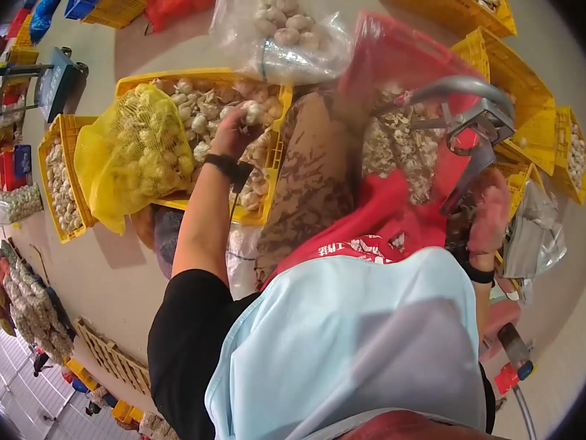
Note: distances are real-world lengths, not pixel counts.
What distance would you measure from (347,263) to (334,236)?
0.16 meters

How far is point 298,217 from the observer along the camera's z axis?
0.37m

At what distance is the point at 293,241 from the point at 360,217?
127 mm

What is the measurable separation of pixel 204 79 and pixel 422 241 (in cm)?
66.9

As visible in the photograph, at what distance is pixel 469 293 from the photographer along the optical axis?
185 millimetres

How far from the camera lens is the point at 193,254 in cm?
29.0

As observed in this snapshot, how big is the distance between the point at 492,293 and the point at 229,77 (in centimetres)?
100.3

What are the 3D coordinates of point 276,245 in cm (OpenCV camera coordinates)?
(-3.0, 4.5, 40.3)

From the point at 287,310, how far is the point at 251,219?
1.402 ft

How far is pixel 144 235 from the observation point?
664mm

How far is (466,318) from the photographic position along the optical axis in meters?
0.17

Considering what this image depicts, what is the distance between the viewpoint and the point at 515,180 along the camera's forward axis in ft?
1.57

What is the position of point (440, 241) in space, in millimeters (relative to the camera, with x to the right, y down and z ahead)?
(348, 51, 446)

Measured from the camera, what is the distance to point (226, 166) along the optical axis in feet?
1.34

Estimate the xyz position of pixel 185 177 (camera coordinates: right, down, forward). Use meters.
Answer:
(-0.284, -0.112, 0.542)

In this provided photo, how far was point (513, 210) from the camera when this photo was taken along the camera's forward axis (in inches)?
18.38

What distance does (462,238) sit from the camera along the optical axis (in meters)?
0.43
